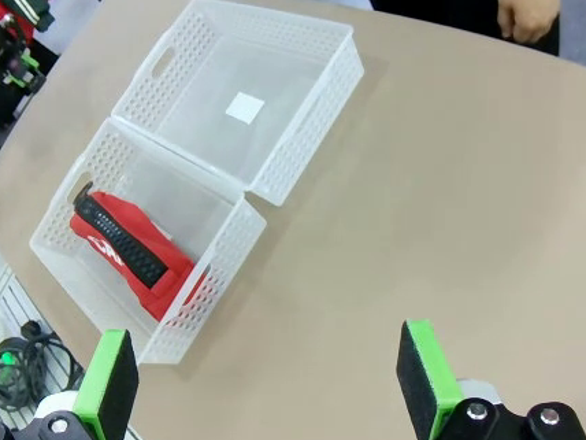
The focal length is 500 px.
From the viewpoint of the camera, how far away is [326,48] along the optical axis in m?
0.569

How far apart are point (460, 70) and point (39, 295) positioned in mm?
664

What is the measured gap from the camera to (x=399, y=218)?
487 millimetres

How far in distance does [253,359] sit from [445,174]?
0.885 feet

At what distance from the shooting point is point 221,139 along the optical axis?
0.634m

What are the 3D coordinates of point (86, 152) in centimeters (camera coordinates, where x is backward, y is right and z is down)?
(-64.0, -28.3, -9.1)

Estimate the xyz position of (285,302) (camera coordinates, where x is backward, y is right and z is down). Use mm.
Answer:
(-509, -7, 85)

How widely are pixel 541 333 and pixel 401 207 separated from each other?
0.606ft

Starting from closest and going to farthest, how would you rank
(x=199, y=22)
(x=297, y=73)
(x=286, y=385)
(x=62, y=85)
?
(x=286, y=385) → (x=297, y=73) → (x=199, y=22) → (x=62, y=85)

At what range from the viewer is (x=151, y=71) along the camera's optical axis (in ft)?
2.166

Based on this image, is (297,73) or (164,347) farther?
(297,73)

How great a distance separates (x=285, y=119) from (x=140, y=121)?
225 mm

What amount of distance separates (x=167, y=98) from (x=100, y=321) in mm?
340

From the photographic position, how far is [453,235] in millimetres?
455

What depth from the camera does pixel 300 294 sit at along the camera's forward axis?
1.657ft

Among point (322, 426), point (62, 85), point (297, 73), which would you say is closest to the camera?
point (322, 426)

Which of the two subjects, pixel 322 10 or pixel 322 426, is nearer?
pixel 322 426

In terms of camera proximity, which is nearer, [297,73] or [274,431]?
[274,431]

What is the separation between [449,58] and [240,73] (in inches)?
11.33

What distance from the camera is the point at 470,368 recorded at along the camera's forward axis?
404 mm

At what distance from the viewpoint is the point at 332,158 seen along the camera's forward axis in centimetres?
54.7

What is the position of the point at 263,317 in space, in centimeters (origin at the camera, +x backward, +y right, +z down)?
(-51.3, -3.0, 10.2)

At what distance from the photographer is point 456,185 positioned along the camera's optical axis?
0.471 metres
